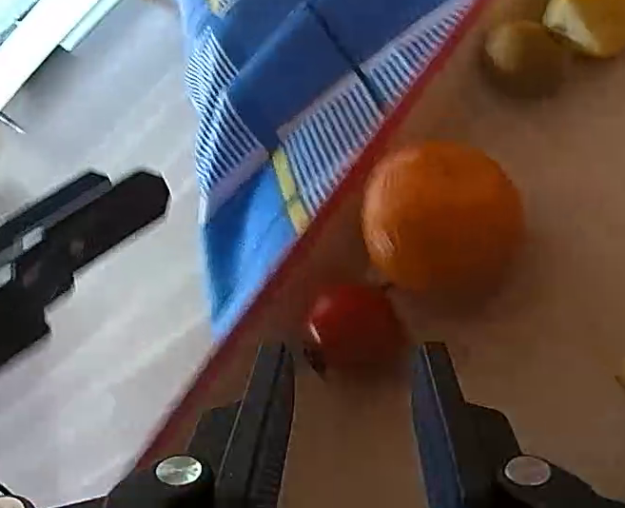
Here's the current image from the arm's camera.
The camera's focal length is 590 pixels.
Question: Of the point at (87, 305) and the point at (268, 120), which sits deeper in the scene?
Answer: Out of the point at (87, 305) and the point at (268, 120), the one further from the camera is the point at (87, 305).

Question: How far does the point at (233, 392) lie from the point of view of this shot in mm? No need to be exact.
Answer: The distance from the camera to the point at (233, 392) is 174 millimetres.

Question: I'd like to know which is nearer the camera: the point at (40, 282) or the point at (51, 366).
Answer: Weighing the point at (40, 282) against the point at (51, 366) for camera distance, the nearer is the point at (40, 282).

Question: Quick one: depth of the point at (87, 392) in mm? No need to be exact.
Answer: From the look of it, the point at (87, 392) is 1229 millimetres from the camera.

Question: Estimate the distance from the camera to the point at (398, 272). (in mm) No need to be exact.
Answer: The point at (398, 272) appears at a camera distance of 146 millimetres.

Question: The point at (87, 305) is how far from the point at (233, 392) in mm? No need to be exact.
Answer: The segment joining the point at (233, 392) and the point at (87, 305) has a length of 1301 millimetres.

